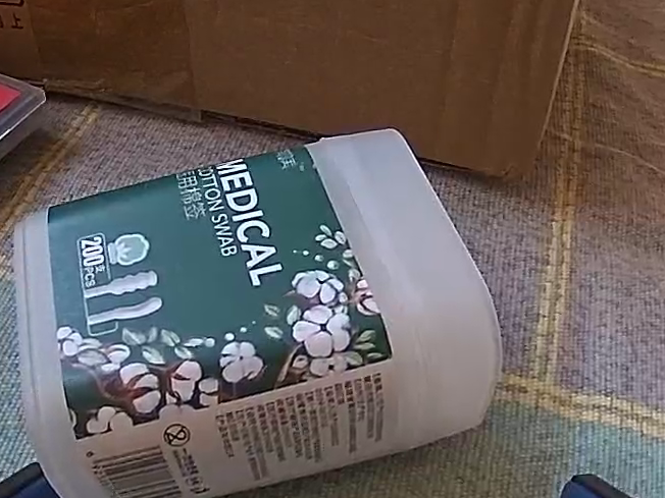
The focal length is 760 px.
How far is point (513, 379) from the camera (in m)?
0.17
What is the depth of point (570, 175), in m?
0.22
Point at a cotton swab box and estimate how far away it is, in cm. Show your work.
Pixel: (238, 317)
Opposite edges: (21, 377), (478, 268)
Size in the image = sqrt((478 - 21)**2 + (377 - 268)**2) = 470 px
Physical size ~ 8.2 cm
Depth = focal length * physical size / size in the image = 760 * 8.2 / 470 = 13.3 cm
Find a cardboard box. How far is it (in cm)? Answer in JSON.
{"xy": [218, 10], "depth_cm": 18.8}
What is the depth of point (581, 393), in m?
0.17
